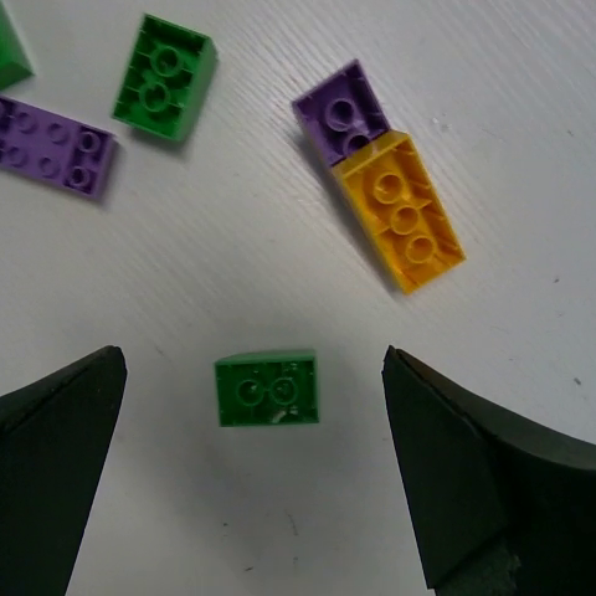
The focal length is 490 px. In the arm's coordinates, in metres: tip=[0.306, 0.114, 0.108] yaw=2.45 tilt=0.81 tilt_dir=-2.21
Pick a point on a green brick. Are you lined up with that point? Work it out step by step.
Green brick: at (171, 61)
Spot straight below the gripper: (272, 323)
Gap right in the image: about -0.046 m
Gap up in the image: about 0.123 m
Image right, in the arm's axes = (cos(yaw), sin(yaw)) = (cos(2.45), sin(2.45)) = (-0.770, 0.638)
Image up, in the arm's axes = (-sin(yaw), cos(yaw)) = (-0.638, -0.770)
Move = gap right * image right + gap up * image up = -0.046 * (-0.770, 0.638) + 0.123 * (-0.638, -0.770) = (-0.043, -0.124) m
Target = tip + move = (0.306, 0.114) + (-0.043, -0.124) = (0.263, -0.010) m
Distance to move = sqrt((-0.043)^2 + (-0.124)^2) = 0.131 m
Lined up (within 0.02 m)? 0.131 >= 0.02, so no
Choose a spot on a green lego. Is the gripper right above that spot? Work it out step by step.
Green lego: at (266, 388)
Spot straight below the gripper: (272, 323)
Gap right in the image: about -0.002 m
Gap up in the image: about -0.029 m
Image right, in the arm's axes = (cos(yaw), sin(yaw)) = (cos(2.45), sin(2.45)) = (-0.770, 0.638)
Image up, in the arm's axes = (-sin(yaw), cos(yaw)) = (-0.638, -0.770)
Move = gap right * image right + gap up * image up = -0.002 * (-0.770, 0.638) + (-0.029) * (-0.638, -0.770) = (0.020, 0.021) m
Target = tip + move = (0.306, 0.114) + (0.020, 0.021) = (0.326, 0.135) m
Distance to move = sqrt(0.020^2 + 0.021^2) = 0.029 m
Lined up (within 0.02 m)? 0.029 >= 0.02, so no
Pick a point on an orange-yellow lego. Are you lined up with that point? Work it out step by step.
Orange-yellow lego: at (385, 180)
Spot straight below the gripper: (272, 323)
Gap right in the image: about 0.049 m
Gap up in the image: about 0.065 m
Image right, in the arm's axes = (cos(yaw), sin(yaw)) = (cos(2.45), sin(2.45)) = (-0.770, 0.638)
Image up, in the arm's axes = (-sin(yaw), cos(yaw)) = (-0.638, -0.770)
Move = gap right * image right + gap up * image up = 0.049 * (-0.770, 0.638) + 0.065 * (-0.638, -0.770) = (-0.079, -0.019) m
Target = tip + move = (0.306, 0.114) + (-0.079, -0.019) = (0.227, 0.095) m
Distance to move = sqrt((-0.079)^2 + (-0.019)^2) = 0.081 m
Lined up (within 0.02 m)? 0.081 >= 0.02, so no
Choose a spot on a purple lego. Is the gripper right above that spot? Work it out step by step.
Purple lego: at (31, 142)
Spot straight below the gripper: (272, 323)
Gap right in the image: about -0.113 m
Gap up in the image: about 0.086 m
Image right, in the arm's axes = (cos(yaw), sin(yaw)) = (cos(2.45), sin(2.45)) = (-0.770, 0.638)
Image up, in the arm's axes = (-sin(yaw), cos(yaw)) = (-0.638, -0.770)
Move = gap right * image right + gap up * image up = -0.113 * (-0.770, 0.638) + 0.086 * (-0.638, -0.770) = (0.032, -0.138) m
Target = tip + move = (0.306, 0.114) + (0.032, -0.138) = (0.338, -0.024) m
Distance to move = sqrt(0.032^2 + (-0.138)^2) = 0.142 m
Lined up (within 0.02 m)? 0.142 >= 0.02, so no
